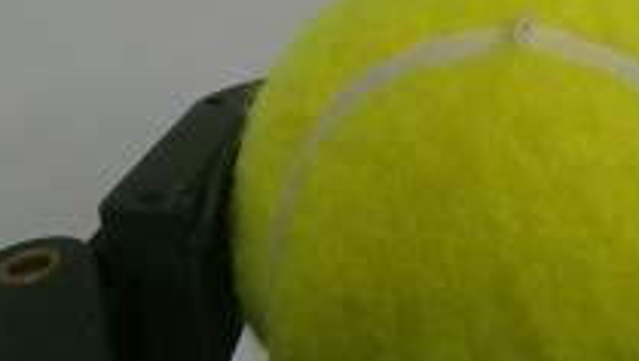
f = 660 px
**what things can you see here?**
a fuzzy yellow-green tennis ball and a dark gripper part against a plain grey background.

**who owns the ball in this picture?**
can't tell from the photo

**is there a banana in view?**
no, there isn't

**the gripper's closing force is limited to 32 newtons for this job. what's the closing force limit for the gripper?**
32 newtons

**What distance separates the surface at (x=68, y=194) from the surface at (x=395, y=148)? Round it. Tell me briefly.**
About 14 centimeters apart.

